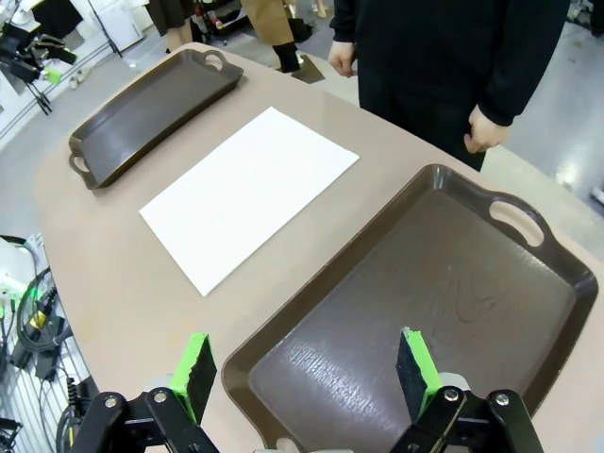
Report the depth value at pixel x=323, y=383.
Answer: 34.7 centimetres or so.
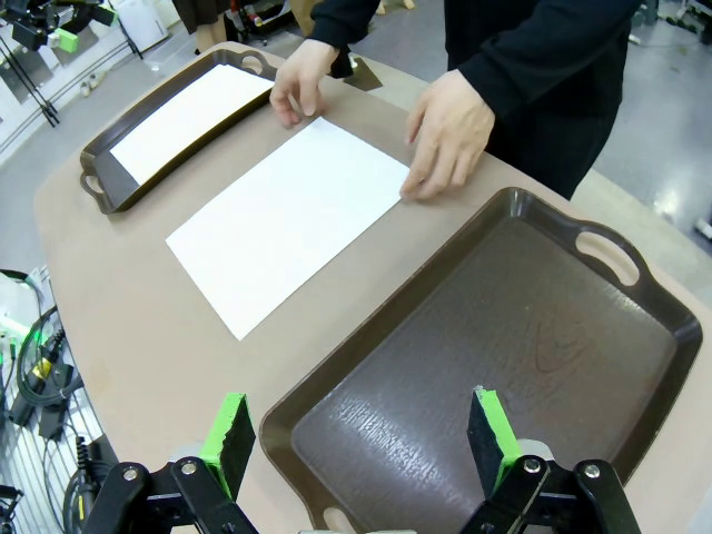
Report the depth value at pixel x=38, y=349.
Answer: 57.5 centimetres or so.
